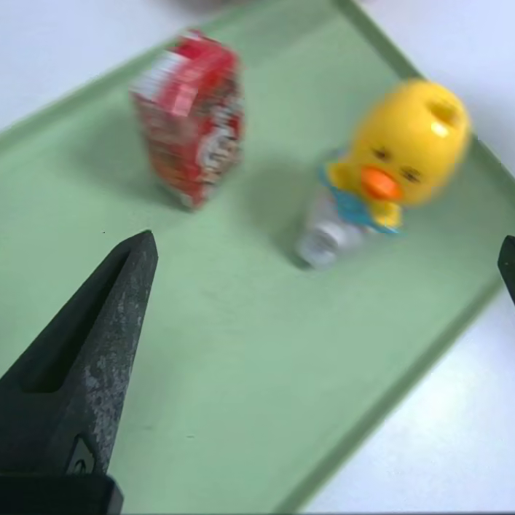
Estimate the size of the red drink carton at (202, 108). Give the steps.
True size ≈ 6.2 cm
Opposite edges: (151, 160), (237, 74)
Size in pixels = √((237 − 151)² + (160 − 74)²) = 122 px
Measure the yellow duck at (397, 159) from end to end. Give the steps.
True size ≈ 7.3 cm
Opposite edges: (361, 207), (451, 92)
Size in pixels = √((451 − 361)² + (207 − 92)²) = 146 px
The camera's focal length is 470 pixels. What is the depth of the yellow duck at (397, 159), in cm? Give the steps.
Depth = focal length × true size ÷ size in pixels = 470 × 7.3 ÷ 146 = 23.5 cm
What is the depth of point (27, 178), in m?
0.274
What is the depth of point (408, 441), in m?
0.286
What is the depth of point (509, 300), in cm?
32.8
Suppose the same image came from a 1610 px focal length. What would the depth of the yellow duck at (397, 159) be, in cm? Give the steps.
Depth = focal length × true size ÷ size in pixels = 1610 × 7.3 ÷ 146 = 80.5 cm
